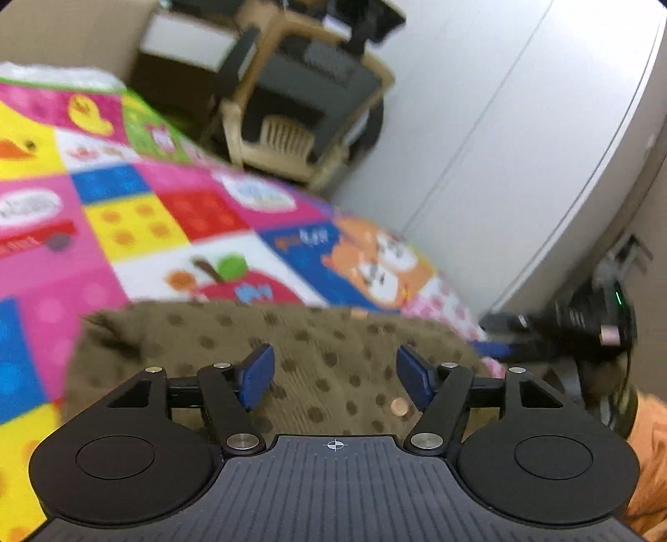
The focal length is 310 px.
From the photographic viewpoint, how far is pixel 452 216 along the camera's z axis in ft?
2.639

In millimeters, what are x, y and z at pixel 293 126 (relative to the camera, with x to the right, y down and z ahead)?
(-142, -473, 918)

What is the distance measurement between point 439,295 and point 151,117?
749mm

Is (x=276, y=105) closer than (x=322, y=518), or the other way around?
(x=322, y=518)

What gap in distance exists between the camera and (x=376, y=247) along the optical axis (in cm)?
52.3

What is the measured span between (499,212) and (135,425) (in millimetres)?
806

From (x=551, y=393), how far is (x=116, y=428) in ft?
0.384

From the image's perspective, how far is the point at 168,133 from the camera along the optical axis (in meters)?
0.622

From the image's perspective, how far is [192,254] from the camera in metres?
0.268

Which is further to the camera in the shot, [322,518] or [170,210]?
[170,210]

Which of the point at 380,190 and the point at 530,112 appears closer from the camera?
the point at 530,112

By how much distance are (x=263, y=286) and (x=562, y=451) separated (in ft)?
0.904

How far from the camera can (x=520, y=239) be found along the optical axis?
0.651 meters

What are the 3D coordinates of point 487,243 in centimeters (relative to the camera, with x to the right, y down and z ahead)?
(37.7, -7.5, 72.0)

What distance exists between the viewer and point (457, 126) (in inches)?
31.07

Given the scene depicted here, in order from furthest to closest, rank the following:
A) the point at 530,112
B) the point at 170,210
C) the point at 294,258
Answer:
the point at 530,112
the point at 294,258
the point at 170,210

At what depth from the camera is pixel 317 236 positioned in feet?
1.439

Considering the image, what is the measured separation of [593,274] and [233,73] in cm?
129.3

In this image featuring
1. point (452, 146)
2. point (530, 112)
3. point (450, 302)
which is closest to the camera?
point (450, 302)

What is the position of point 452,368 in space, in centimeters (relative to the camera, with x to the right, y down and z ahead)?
(3.9, 3.2, 9.7)

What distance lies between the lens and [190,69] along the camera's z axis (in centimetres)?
101.0

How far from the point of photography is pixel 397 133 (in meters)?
0.975

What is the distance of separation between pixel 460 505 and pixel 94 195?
1.196 feet
